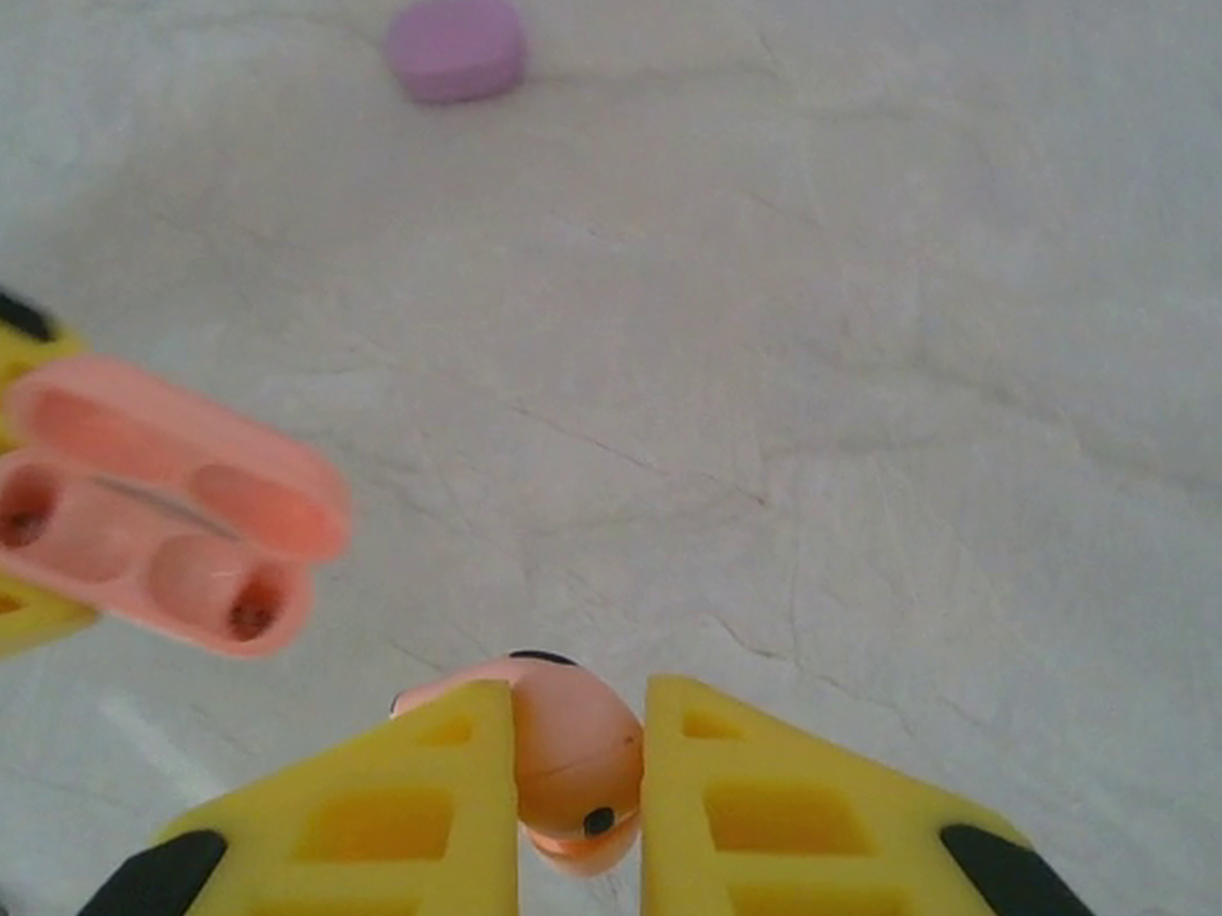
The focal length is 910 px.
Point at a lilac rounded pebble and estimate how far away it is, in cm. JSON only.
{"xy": [459, 44], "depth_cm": 38.0}
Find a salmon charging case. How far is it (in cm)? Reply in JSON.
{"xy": [146, 502], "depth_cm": 15.9}
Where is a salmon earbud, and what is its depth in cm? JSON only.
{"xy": [581, 739], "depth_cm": 8.3}
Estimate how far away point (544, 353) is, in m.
0.36
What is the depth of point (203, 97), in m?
0.42
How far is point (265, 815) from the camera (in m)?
0.07
